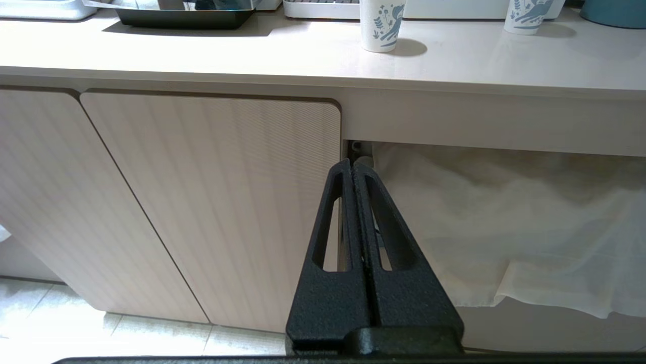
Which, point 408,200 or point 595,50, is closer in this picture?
point 595,50

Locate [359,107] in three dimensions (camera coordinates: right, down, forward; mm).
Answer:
(51, -111, 470)

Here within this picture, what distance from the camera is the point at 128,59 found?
49.2 centimetres

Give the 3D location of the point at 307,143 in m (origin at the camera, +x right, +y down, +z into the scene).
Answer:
(-0.026, -0.065, 0.512)

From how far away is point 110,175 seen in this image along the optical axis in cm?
62.2

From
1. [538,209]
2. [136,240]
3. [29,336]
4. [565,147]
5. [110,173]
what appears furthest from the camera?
[29,336]

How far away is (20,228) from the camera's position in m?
0.813

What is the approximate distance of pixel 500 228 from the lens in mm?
733

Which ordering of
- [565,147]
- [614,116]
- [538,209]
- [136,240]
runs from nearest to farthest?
[614,116] → [565,147] → [538,209] → [136,240]

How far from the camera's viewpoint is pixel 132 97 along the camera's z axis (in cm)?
49.2

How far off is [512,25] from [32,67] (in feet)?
2.460

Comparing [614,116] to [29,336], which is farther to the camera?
[29,336]

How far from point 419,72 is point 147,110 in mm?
407

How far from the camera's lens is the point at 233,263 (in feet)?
2.570

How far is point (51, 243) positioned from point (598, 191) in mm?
1285

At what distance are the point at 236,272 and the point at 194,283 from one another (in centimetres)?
15.8

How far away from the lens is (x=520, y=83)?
1.371 ft

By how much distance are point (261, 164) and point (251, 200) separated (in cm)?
9.7

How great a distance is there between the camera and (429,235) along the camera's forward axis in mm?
754

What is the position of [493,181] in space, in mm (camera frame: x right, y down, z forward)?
(372, -10, 719)

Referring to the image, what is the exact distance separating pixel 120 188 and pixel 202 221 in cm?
16.6

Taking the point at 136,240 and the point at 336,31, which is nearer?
the point at 336,31

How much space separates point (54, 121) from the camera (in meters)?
0.546
